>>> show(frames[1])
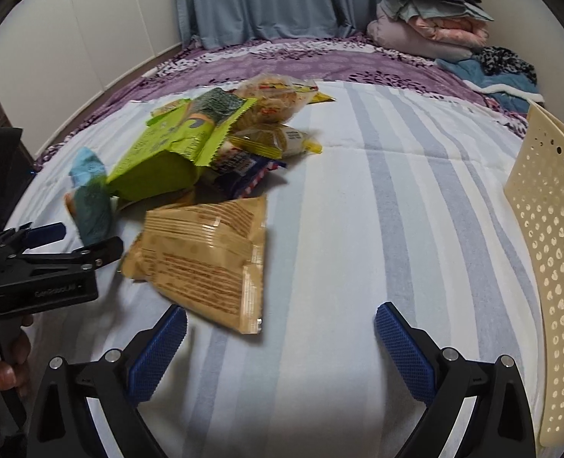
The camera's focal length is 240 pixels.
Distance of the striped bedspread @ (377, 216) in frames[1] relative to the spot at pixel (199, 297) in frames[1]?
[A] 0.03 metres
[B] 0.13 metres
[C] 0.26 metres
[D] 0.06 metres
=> [B] 0.13 metres
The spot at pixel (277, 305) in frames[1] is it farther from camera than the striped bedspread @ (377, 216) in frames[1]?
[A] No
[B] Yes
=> [A] No
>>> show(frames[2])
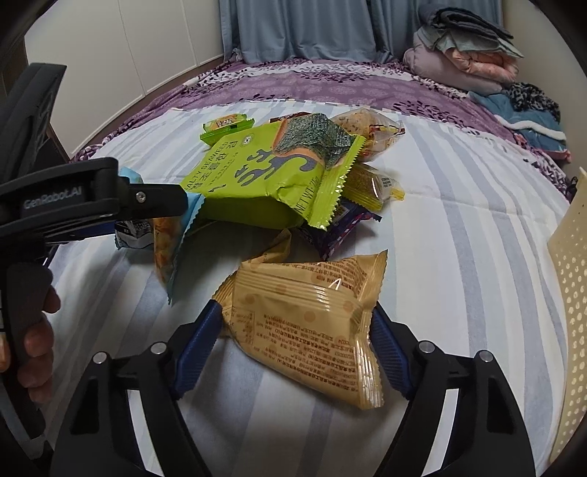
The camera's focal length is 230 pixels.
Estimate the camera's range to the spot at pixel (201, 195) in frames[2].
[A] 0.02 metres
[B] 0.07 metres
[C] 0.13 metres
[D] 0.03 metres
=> [C] 0.13 metres
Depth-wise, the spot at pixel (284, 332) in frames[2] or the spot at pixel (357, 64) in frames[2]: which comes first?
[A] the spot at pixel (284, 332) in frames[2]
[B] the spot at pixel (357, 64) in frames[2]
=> [A] the spot at pixel (284, 332) in frames[2]
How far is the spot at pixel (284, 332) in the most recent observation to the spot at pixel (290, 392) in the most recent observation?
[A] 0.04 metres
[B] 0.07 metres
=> [A] 0.04 metres
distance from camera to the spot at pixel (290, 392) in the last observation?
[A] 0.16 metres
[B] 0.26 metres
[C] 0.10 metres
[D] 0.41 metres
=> [C] 0.10 metres
